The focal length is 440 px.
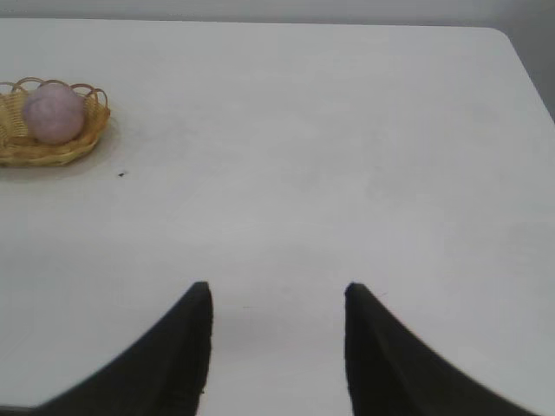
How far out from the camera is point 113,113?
0.523 m

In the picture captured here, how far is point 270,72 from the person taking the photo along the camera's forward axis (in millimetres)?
573

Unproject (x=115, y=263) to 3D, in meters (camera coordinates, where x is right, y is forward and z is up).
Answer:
(-0.141, 0.383, -0.056)

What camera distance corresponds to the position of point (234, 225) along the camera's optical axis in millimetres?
408

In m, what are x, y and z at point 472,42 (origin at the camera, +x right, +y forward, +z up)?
(0.261, 0.611, 0.212)

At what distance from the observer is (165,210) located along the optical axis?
0.422 metres

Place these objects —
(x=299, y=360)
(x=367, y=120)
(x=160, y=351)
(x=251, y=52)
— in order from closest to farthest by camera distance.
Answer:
(x=160, y=351) < (x=299, y=360) < (x=367, y=120) < (x=251, y=52)

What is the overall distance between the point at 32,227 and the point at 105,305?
0.388 ft

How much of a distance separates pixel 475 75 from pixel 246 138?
11.90 inches

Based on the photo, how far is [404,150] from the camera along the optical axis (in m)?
0.471

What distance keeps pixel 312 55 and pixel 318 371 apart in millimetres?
421

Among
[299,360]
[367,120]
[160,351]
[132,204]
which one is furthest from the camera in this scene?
[367,120]

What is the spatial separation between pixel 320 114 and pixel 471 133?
166 mm

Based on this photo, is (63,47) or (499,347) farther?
(63,47)

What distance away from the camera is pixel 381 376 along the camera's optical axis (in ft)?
0.292

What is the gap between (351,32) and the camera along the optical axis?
63.4 centimetres

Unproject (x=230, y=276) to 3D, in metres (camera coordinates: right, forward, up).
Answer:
(-0.042, 0.373, -0.065)

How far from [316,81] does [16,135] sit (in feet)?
1.129

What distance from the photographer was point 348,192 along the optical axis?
1.419 ft

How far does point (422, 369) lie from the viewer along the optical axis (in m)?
0.080

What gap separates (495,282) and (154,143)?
1.177 feet

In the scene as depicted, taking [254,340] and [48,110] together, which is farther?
[48,110]

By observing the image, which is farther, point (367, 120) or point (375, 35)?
point (375, 35)
